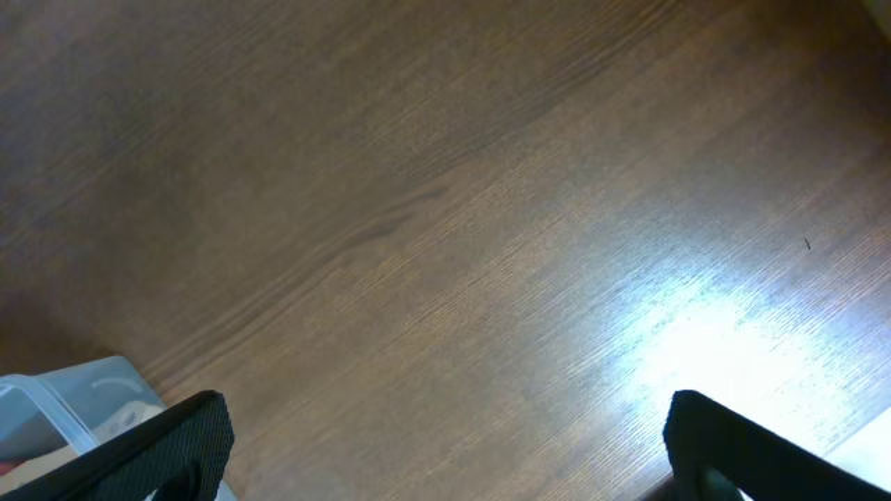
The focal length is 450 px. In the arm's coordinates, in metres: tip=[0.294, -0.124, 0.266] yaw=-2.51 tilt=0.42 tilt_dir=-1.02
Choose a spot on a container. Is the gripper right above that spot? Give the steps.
Container: pixel (70, 408)
Spot straight below the gripper: (430, 290)
Gap right in the image ≈ -0.223 m
Gap up in the image ≈ -0.067 m
Image right, in the arm's axes = (cos(yaw), sin(yaw)) = (cos(-2.51), sin(-2.51)) = (-0.807, -0.590)
Image up, in the arm's axes = (-sin(yaw), cos(yaw)) = (0.590, -0.807)
Move = gap right × image right + gap up × image up = -0.223 × (-0.807, -0.590) + (-0.067) × (0.590, -0.807) = (0.140, 0.186) m
Goal = tip + move = (0.294, -0.124) + (0.140, 0.186) = (0.434, 0.062) m
Distance to move = √(0.140² + 0.186²) = 0.233 m
Lined up (within 0.02 m)? 0.233 ≥ 0.02, so no
